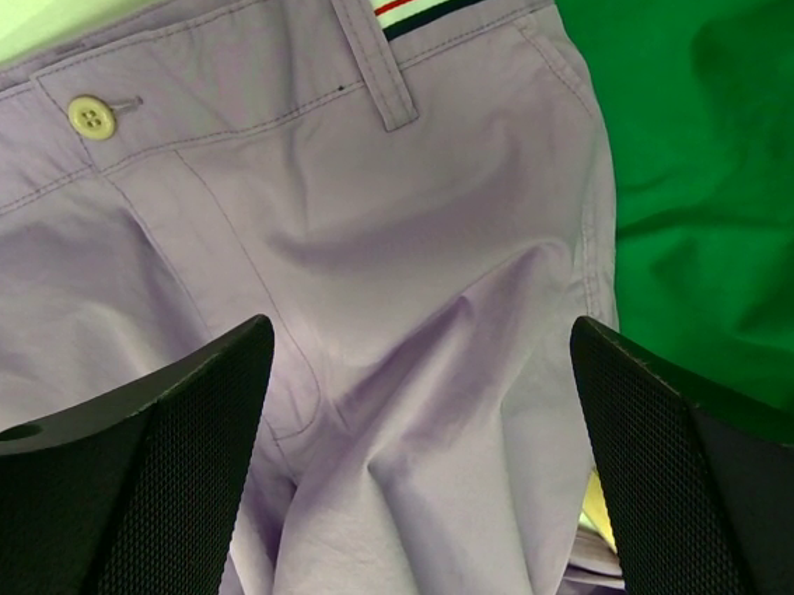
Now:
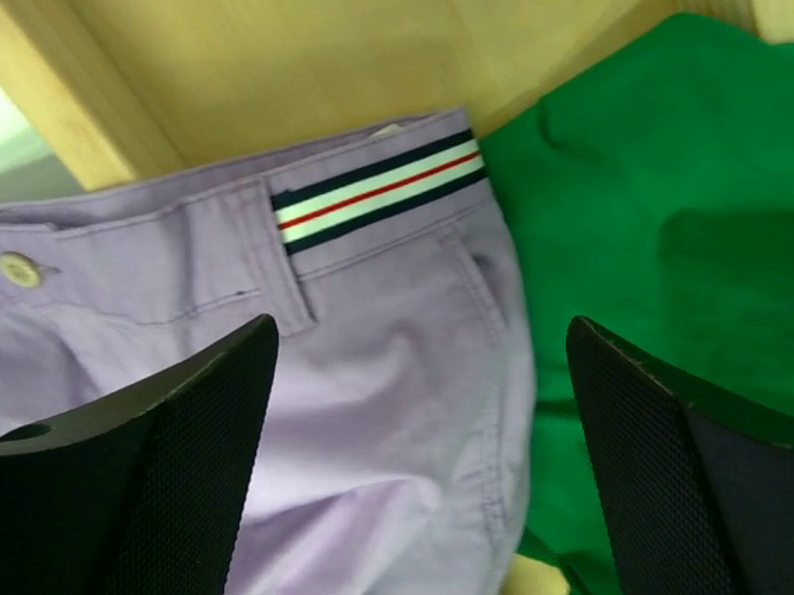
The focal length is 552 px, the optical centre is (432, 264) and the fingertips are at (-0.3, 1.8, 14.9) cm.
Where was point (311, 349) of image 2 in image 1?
[419, 140]
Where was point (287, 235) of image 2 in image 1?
[383, 21]
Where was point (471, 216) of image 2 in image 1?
[540, 11]
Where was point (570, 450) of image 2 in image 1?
[647, 274]
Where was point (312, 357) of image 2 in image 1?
[421, 150]
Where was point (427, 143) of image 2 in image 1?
out of view
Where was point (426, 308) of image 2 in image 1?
[520, 92]
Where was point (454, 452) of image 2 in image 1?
[577, 219]
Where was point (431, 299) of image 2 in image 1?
[523, 82]
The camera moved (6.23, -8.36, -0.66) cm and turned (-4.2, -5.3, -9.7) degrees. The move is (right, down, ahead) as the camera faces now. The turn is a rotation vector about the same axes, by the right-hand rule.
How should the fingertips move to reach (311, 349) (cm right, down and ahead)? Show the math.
Match in image 1: (419, 140)
Lens distortion: small
With the camera's turn undone = (419, 140) rotated by (4.2, 5.3, 9.7) degrees = (495, 100)
Shift in y = 100 - 349 = -249 px
Pixels from centre = 100 - 264 = -164 px
Depth = (focal length × move down - pixels from centre × move ahead) / shift = (552 × (-8.36) - (-164) × (-0.66)) / (-249) = (-4614.72 - 108.24) / (-249) = -4722.96 / (-249) = 19.0 cm
Right of the camera = (x - centre x) × depth / focal length = (311 - 432) × 19.0 / 552 = -4.2 cm
Down from the camera = (y - centre y) × depth / focal length = (349 - 264) × 19.0 / 552 = 2.9 cm
Offset = (right, down, depth) - fingertips = (-4.2, 2.9, 19.0) - (-0.3, 1.8, 14.9) = (-3.9, 1.1, 4.1) cm
Between the fingers? no
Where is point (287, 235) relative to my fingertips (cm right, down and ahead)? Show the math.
Match in image 1: (383, 21)
Lens distortion: small
With the camera's turn undone = (383, 21) rotated by (4.2, 5.3, 9.7) degrees = (480, -29)
Shift in y = -29 - 235 = -264 px
Pixels from centre = -29 - 264 = -293 px
Depth = (focal length × move down - pixels from centre × move ahead) / shift = (552 × (-8.36) - (-293) × (-0.66)) / (-264) = (-4614.72 - 193.38) / (-264) = -4808.1 / (-264) = 18.2 cm
Right of the camera = (x - centre x) × depth / focal length = (287 - 432) × 18.2 / 552 = -4.8 cm
Down from the camera = (y - centre y) × depth / focal length = (235 - 264) × 18.2 / 552 = -1.0 cm
Offset = (right, down, depth) - fingertips = (-4.8, -1.0, 18.2) - (-0.3, 1.8, 14.9) = (-4.5, -2.8, 3.3) cm
Between the fingers? no
